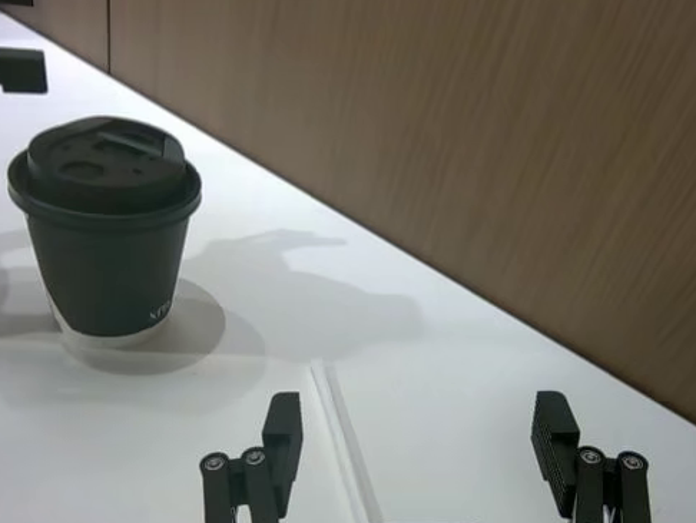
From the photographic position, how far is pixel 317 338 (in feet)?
1.216

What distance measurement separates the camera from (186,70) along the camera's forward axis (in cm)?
59.3

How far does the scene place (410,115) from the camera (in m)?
0.446

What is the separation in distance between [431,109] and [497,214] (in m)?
0.095

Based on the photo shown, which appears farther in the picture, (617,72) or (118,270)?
(617,72)

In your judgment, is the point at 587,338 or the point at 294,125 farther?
the point at 294,125

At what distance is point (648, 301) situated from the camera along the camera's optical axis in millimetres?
374

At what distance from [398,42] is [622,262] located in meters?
0.231

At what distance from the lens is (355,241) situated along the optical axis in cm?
48.6

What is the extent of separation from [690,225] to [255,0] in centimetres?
39.6

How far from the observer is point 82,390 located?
298mm

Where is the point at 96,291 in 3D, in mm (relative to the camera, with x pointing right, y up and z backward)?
(-127, -15, -292)

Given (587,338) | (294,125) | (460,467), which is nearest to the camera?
(460,467)

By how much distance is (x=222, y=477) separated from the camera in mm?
144

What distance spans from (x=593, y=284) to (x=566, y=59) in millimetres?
155

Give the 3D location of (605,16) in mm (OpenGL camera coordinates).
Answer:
(156, 149, -337)

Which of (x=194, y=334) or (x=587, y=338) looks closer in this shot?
(x=194, y=334)

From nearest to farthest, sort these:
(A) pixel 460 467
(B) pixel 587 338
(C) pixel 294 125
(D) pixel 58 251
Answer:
(D) pixel 58 251 → (A) pixel 460 467 → (B) pixel 587 338 → (C) pixel 294 125

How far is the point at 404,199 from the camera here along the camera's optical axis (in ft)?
1.558

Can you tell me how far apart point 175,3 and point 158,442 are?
455mm

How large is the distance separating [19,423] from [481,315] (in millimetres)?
307

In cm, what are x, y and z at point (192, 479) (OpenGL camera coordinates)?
(-7.4, -10.4, -26.9)

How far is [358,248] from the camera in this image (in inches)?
18.70
